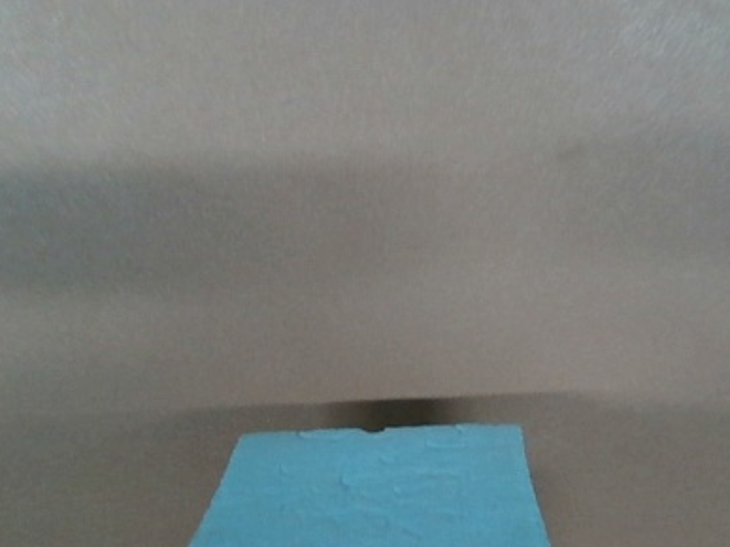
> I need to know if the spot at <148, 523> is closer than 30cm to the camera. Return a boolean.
true
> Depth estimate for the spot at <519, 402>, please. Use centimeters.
about 18.7cm
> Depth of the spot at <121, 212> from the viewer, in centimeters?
about 18.6cm
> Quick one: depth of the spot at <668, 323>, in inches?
about 7.0in
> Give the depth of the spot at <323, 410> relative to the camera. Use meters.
about 0.193m
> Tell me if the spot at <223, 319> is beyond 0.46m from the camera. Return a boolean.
false
